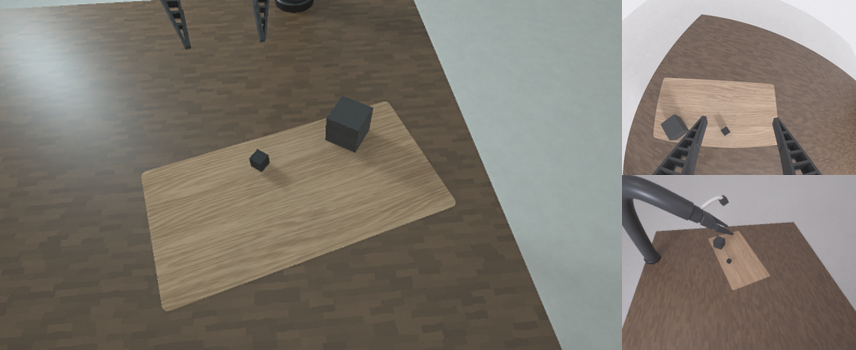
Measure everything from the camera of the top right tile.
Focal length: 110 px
(1) Depth comparison between the block at (x=725, y=130) and the cube at (x=674, y=127): which is farther?
[a] the cube [b] the block
Solution: [b]
(2) pixel (x=813, y=57) further than 100 centimetres from cam
[a] No [b] Yes
Solution: [a]
(3) Who's closer to the camera, pixel (x=755, y=22) or pixel (x=776, y=61)?
[a] pixel (x=755, y=22) [b] pixel (x=776, y=61)
Solution: [b]
(4) Does pixel (x=743, y=70) appear deeper in the image than pixel (x=690, y=120)?
[a] No [b] Yes
Solution: [b]
(5) Note to self: check how much farther pixel (x=630, y=56) is from the camera than pixel (x=766, y=146).
[a] 97.7 centimetres [b] 192.9 centimetres
Solution: [a]
